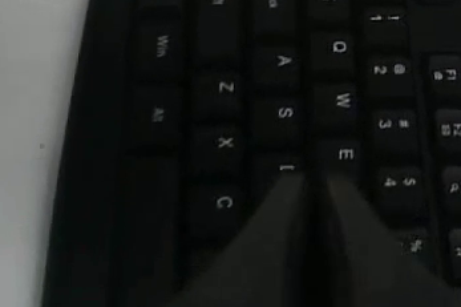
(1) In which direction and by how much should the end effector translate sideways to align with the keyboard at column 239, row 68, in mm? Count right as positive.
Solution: -22
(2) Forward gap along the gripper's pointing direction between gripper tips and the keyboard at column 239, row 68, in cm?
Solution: 10
